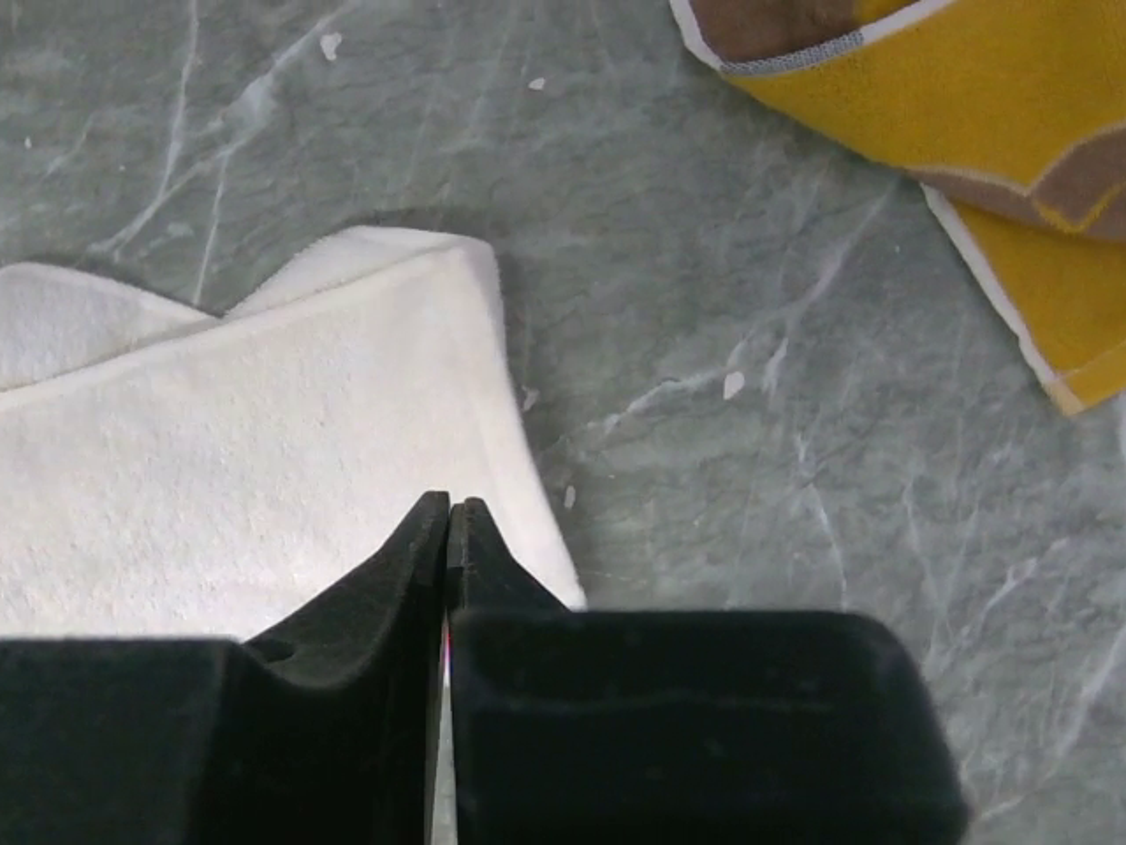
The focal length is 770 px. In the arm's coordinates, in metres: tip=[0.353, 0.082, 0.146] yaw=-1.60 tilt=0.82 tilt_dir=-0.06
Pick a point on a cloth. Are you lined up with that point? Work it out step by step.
Cloth: at (41, 456)
Spot straight below the gripper: (457, 451)
Error right in the picture ≈ -0.155 m
Error up in the picture ≈ -0.001 m
Picture right, in the arm's axes = (cos(yaw), sin(yaw)) = (cos(-1.60), sin(-1.60)) = (-0.029, -1.000)
Picture up, in the arm's axes = (-sin(yaw), cos(yaw)) = (1.000, -0.029)
Move = error right × picture right + error up × picture up = -0.155 × (-0.029, -1.000) + (-0.001) × (1.000, -0.029) = (0.003, 0.155) m
Target = tip + move = (0.353, 0.082) + (0.003, 0.155) = (0.356, 0.237) m
Length of the move = √(0.003² + 0.155²) = 0.155 m
Lined up (within 0.02 m)? 0.155 ≥ 0.02, so no
